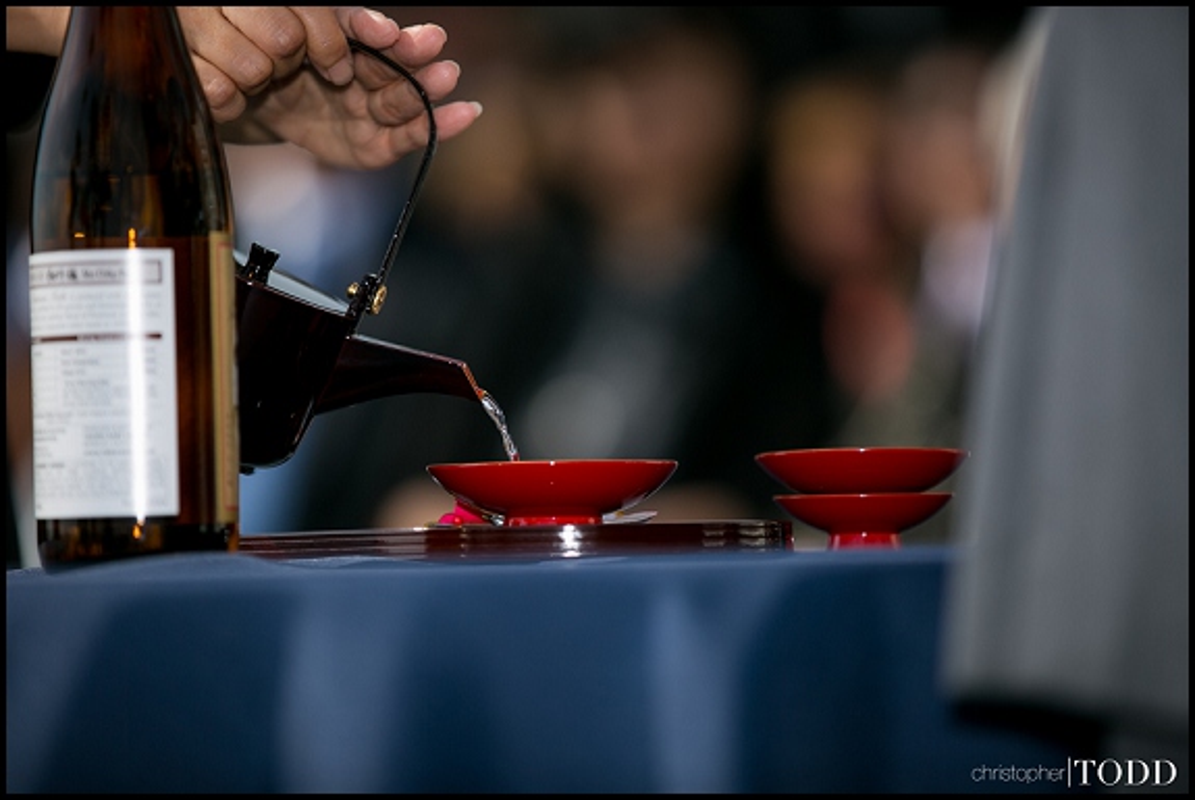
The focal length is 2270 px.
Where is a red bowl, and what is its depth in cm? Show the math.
Location: (553, 487)
Edge pixels: (445, 489), (670, 476)
Size in the image = sqrt((670 - 445)**2 + (489 - 476)**2) = 225 px
Real size ~ 9.1 cm
Depth = focal length * real size / size in the image = 2270 * 9.1 / 225 = 91.8 cm
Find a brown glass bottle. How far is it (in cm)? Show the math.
Location: (129, 302)
Edge pixels: (125, 7), (138, 551)
Size in the image = sqrt((138 - 125)**2 + (551 - 7)**2) = 544 px
Real size ~ 19.1 cm
Depth = focal length * real size / size in the image = 2270 * 19.1 / 544 = 79.7 cm
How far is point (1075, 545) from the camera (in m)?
0.66
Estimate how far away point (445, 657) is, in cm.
71.8
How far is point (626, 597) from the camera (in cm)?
71.6
